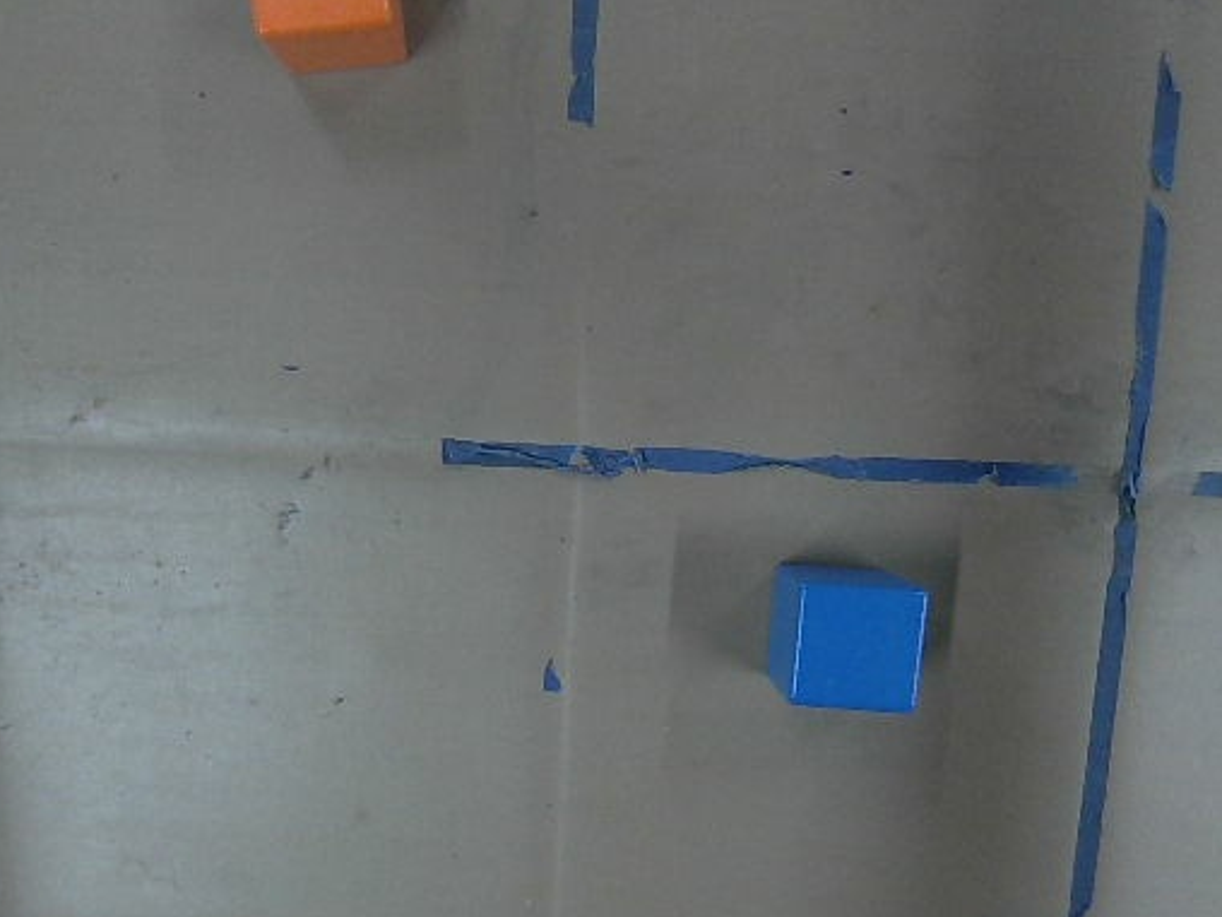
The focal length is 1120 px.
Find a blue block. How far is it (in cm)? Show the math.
Pixel: (845, 631)
Opposite edges: (842, 706), (853, 569)
Apparent size = sqrt((853 - 842)^2 + (706 - 569)^2) = 137 px
Real size ≈ 5.5 cm
Depth = focal length * real size / apparent size = 1120 * 5.5 / 137 = 45.0 cm
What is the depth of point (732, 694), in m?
0.48
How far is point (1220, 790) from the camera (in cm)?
48.9
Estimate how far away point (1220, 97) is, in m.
0.45
